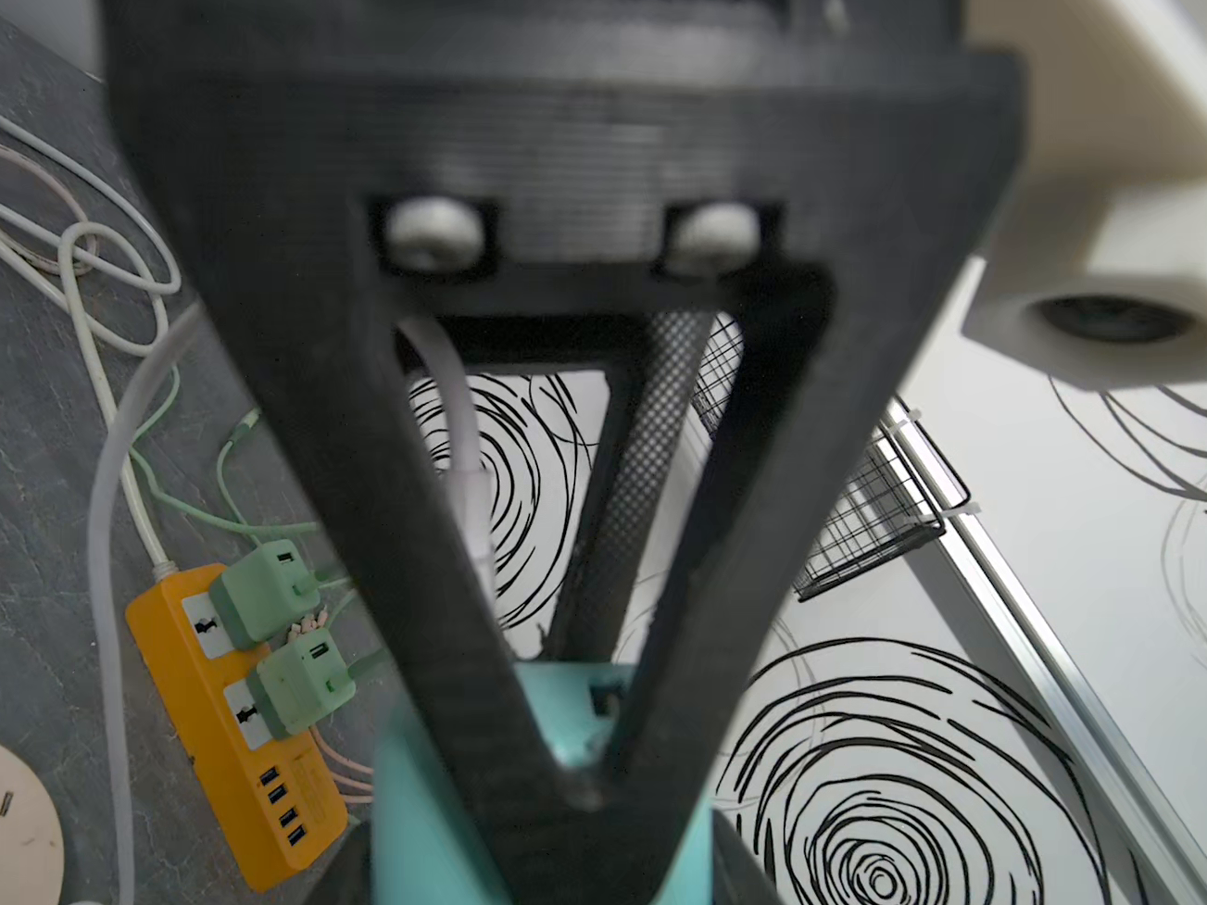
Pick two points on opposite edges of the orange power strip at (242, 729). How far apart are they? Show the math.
Real size ≈ 15.7 cm
Edges: (171, 576), (306, 867)
Size in the image = sqrt((306 - 171)^2 + (867 - 576)^2) = 321 px
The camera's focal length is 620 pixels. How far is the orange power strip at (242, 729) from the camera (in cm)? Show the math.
Distance from the camera = focal length * real size / size in the image = 620 * 15.7 / 321 = 30.3 cm
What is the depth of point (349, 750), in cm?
41.6
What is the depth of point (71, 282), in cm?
37.7
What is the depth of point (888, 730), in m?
0.507
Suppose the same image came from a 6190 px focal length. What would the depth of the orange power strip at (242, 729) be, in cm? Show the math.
Distance from the camera = focal length * real size / size in the image = 6190 * 15.7 / 321 = 302.8 cm
